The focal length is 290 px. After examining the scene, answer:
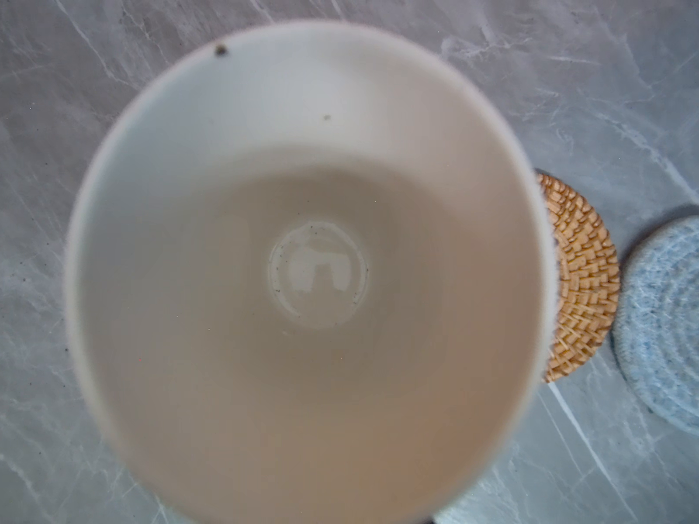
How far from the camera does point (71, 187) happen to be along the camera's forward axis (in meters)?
0.154

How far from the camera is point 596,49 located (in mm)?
183

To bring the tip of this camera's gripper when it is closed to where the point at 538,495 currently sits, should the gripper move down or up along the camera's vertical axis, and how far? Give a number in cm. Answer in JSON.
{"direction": "down", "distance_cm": 6.7}

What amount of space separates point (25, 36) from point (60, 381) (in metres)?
0.192

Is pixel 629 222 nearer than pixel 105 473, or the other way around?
pixel 105 473

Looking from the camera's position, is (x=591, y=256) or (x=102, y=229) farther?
(x=591, y=256)

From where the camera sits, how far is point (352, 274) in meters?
0.151

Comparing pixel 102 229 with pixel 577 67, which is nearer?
pixel 102 229

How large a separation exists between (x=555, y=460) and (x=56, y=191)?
1.020 ft

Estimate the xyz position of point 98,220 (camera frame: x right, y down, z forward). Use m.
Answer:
(-0.044, -0.007, 0.047)

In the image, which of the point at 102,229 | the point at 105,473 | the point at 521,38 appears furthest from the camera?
the point at 521,38

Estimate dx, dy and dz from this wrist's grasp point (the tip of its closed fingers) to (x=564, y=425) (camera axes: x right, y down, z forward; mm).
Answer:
(125, 33, 78)

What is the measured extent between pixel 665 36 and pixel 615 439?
0.213 m

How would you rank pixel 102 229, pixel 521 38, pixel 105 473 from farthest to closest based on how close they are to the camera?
1. pixel 521 38
2. pixel 105 473
3. pixel 102 229

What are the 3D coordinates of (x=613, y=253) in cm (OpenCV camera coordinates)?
(13.9, -0.5, 17.2)

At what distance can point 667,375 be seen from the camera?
17.0 centimetres

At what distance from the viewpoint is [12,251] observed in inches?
5.90

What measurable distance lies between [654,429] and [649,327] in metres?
0.052

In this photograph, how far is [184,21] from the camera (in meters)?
0.163

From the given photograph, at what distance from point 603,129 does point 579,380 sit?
0.132 metres

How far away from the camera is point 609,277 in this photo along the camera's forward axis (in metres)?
0.172

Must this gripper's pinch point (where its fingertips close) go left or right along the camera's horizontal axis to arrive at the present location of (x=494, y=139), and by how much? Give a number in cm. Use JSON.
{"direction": "right", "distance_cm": 3.5}

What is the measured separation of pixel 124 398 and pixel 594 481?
0.227 metres

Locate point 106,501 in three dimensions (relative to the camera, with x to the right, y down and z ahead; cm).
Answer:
(-13.3, 12.3, 15.0)

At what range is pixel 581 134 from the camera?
180 millimetres

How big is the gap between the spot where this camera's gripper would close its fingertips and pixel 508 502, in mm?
139

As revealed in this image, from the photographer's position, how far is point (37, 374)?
0.489 feet
